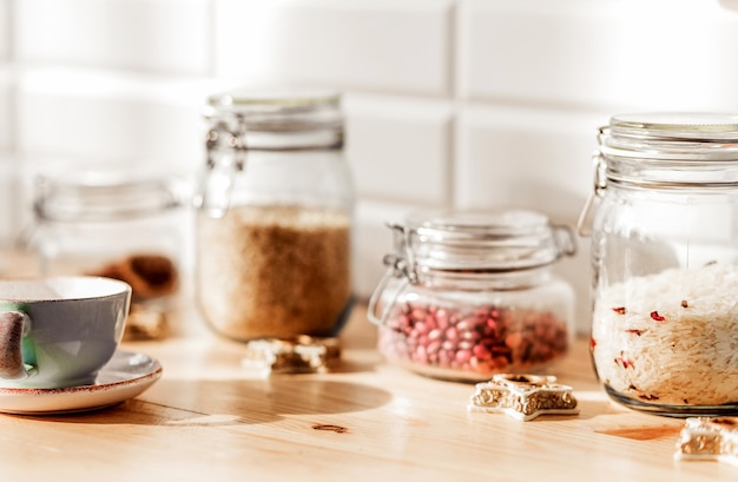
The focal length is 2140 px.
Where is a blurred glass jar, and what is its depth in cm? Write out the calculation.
Pixel: (274, 216)
Edge pixels: (274, 336), (276, 93)
Apparent size = √((276 − 274)² + (336 − 93)²) = 243 px
Real size ≈ 16.0 cm
Distance from the camera = focal length × real size ÷ apparent size = 2140 × 16.0 ÷ 243 = 140.9 cm
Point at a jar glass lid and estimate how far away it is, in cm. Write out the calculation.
Pixel: (485, 239)
Edge pixels: (404, 239), (574, 242)
Apparent size = √((574 − 404)² + (242 − 239)²) = 170 px
Real size ≈ 10.4 cm
Distance from the camera = focal length × real size ÷ apparent size = 2140 × 10.4 ÷ 170 = 130.9 cm
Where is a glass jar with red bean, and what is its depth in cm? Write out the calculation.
Pixel: (474, 294)
Edge pixels: (368, 310), (566, 282)
Apparent size = √((566 − 368)² + (310 − 282)²) = 200 px
Real size ≈ 12.2 cm
Distance from the camera = focal length × real size ÷ apparent size = 2140 × 12.2 ÷ 200 = 130.5 cm
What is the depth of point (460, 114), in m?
1.479
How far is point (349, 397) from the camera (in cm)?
126.7
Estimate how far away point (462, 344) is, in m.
1.285
